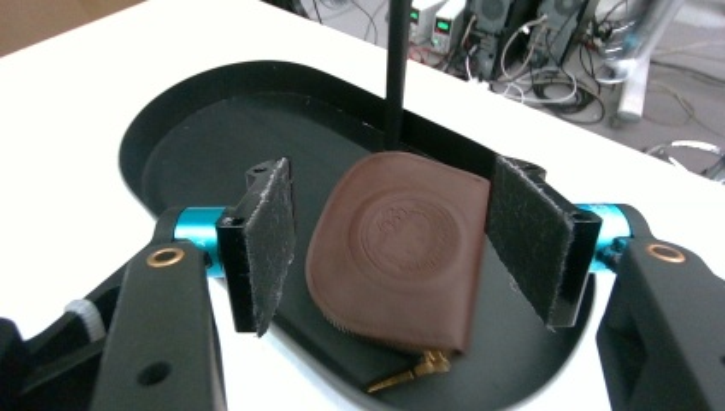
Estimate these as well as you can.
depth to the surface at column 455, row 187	8 inches
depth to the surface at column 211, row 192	9 inches
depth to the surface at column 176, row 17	16 inches
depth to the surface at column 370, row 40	66 inches
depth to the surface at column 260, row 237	3 inches
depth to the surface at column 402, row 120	9 inches
